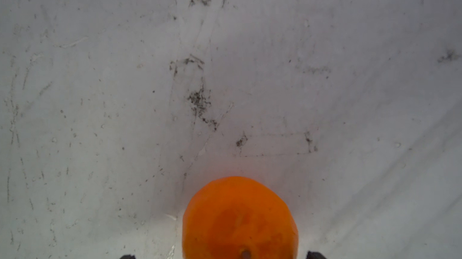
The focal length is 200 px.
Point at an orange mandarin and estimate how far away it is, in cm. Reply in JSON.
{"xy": [240, 239], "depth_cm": 9.2}
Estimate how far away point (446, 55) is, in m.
0.12
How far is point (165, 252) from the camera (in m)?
0.14
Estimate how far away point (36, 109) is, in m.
0.14
